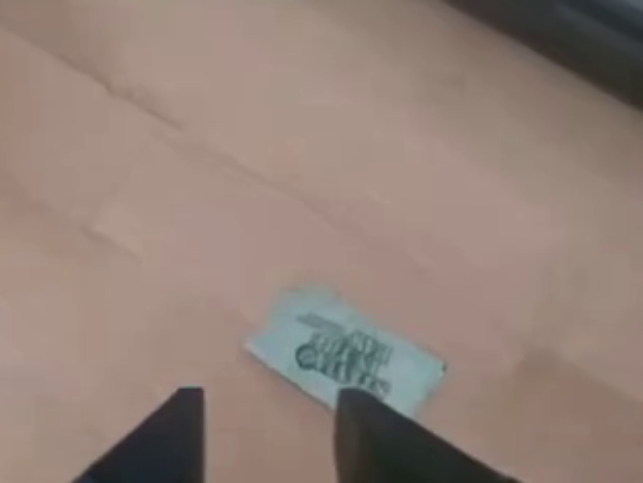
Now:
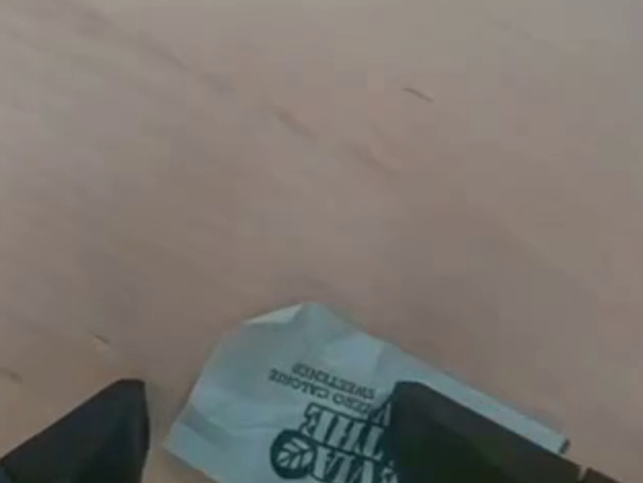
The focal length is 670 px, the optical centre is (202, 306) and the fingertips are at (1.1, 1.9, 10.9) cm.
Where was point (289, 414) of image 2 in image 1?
[304, 336]
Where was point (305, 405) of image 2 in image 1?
[312, 333]
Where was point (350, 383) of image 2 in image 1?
[335, 323]
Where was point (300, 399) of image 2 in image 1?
[310, 330]
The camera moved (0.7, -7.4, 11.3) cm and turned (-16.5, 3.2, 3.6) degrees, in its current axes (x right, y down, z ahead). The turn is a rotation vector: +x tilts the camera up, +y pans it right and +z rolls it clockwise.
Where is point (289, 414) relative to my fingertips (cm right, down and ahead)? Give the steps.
In image 1: (304, 336)
Lens distortion: small
With the camera's turn undone = (304, 336) rotated by (16.5, -3.2, -3.6) degrees = (264, 135)
Shift in y = 135 − 414 = -279 px
Pixels from centre = 135 − 306 = -171 px
Depth = (focal length × move down − pixels from centre × move ahead) ÷ shift = (670 × (-7.4) − (-171) × 11.3) ÷ (-279) = (-4958 − (-1932.3)) ÷ (-279) = -3025.7 ÷ (-279) = 10.8 cm
Right of the camera = (x − centre x) × depth ÷ focal length = (289 − 202) × 10.8 ÷ 670 = 1.4 cm
Down from the camera = (y − centre y) × depth ÷ focal length = (414 − 306) × 10.8 ÷ 670 = 1.7 cm
From the fingertips = (right, down, depth) − fingertips = (1.4, 1.7, 10.8) − (1.1, 1.9, 10.9) = (0.3, -0.2, -0.1) cm
Between the fingers? yes
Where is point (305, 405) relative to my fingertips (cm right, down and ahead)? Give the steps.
In image 1: (312, 333)
Lens distortion: small
With the camera's turn undone = (312, 333) rotated by (16.5, -3.2, -3.6) degrees = (272, 131)
Shift in y = 131 − 405 = -274 px
Pixels from centre = 131 − 306 = -175 px
Depth = (focal length × move down − pixels from centre × move ahead) ÷ shift = (670 × (-7.4) − (-175) × 11.3) ÷ (-274) = (-4958 − (-1977.5)) ÷ (-274) = -2980.5 ÷ (-274) = 10.9 cm
Right of the camera = (x − centre x) × depth ÷ focal length = (305 − 202) × 10.9 ÷ 670 = 1.7 cm
Down from the camera = (y − centre y) × depth ÷ focal length = (405 − 306) × 10.9 ÷ 670 = 1.6 cm
From the fingertips = (right, down, depth) − fingertips = (1.7, 1.6, 10.9) − (1.1, 1.9, 10.9) = (0.6, -0.3, 0.0) cm
Between the fingers? yes
